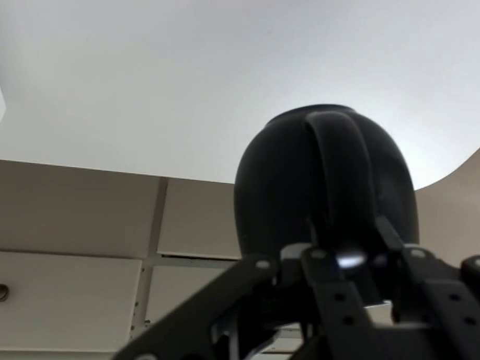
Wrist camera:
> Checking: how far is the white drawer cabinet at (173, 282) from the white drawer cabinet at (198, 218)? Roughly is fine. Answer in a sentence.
The direct distance between the white drawer cabinet at (173, 282) and the white drawer cabinet at (198, 218) works out to 0.13 m.
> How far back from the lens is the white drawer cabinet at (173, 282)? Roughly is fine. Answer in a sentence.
The white drawer cabinet at (173, 282) appears at a camera distance of 0.71 m.
